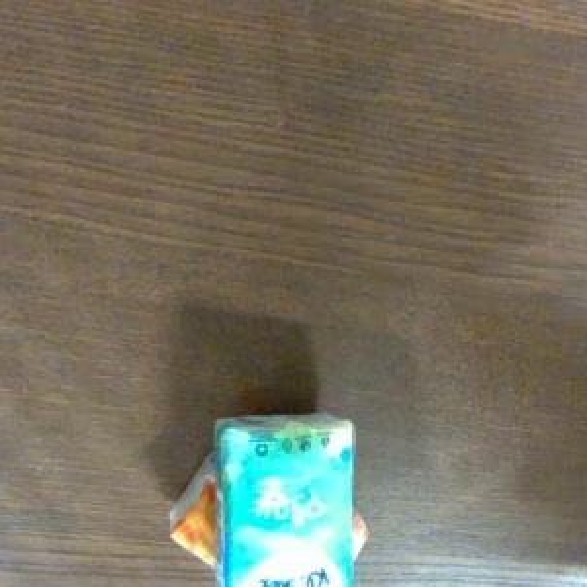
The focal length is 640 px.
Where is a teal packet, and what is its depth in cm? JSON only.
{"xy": [286, 452], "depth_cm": 23.8}
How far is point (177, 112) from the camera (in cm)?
25.2
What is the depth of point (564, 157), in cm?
26.3
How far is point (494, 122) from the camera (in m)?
0.258
